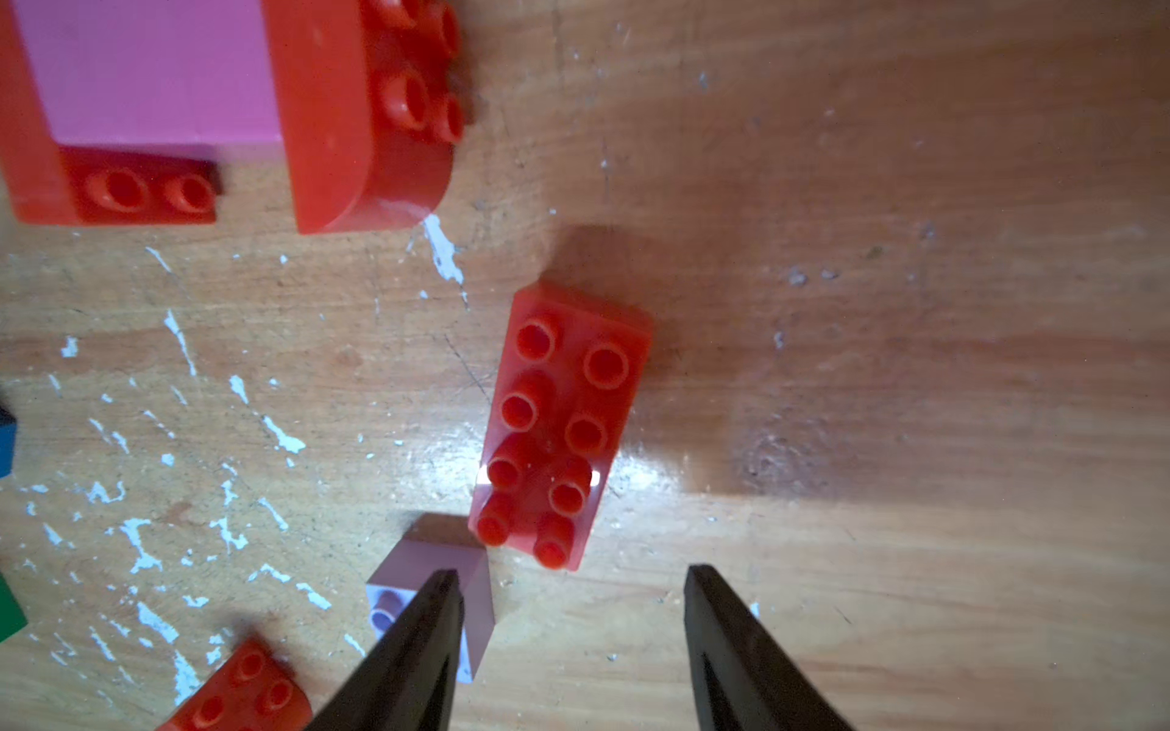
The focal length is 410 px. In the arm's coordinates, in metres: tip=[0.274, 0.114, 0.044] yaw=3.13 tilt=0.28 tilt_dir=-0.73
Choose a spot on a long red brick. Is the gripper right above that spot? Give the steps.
Long red brick: at (563, 418)
Spot straight below the gripper: (583, 559)
Offset right in the image ≈ -0.004 m
Offset up in the image ≈ 0.036 m
Image right, in the arm's axes = (cos(yaw), sin(yaw)) = (cos(3.13), sin(3.13)) = (-1.000, 0.012)
Image up, in the arm's axes = (-sin(yaw), cos(yaw)) = (-0.012, -1.000)
Move = offset right · image right + offset up · image up = -0.004 · (-1.000, 0.012) + 0.036 · (-0.012, -1.000) = (0.004, -0.036) m
Goal = tip + move = (0.274, 0.114) + (0.004, -0.036) = (0.278, 0.078) m
Length of the move = √(0.004² + (-0.036)²) = 0.036 m
Lined up (within 0.02 m)? 0.036 ≥ 0.02, so no
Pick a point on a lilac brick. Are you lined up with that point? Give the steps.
Lilac brick: at (437, 557)
Spot straight below the gripper: (583, 559)
Offset right in the image ≈ -0.051 m
Offset up in the image ≈ -0.021 m
Image right, in the arm's axes = (cos(yaw), sin(yaw)) = (cos(3.13), sin(3.13)) = (-1.000, 0.012)
Image up, in the arm's axes = (-sin(yaw), cos(yaw)) = (-0.012, -1.000)
Move = offset right · image right + offset up · image up = -0.051 · (-1.000, 0.012) + (-0.021) · (-0.012, -1.000) = (0.051, 0.020) m
Goal = tip + move = (0.274, 0.114) + (0.051, 0.020) = (0.325, 0.134) m
Length of the move = √(0.051² + 0.020²) = 0.055 m
Lined up (within 0.02 m)? 0.055 ≥ 0.02, so no
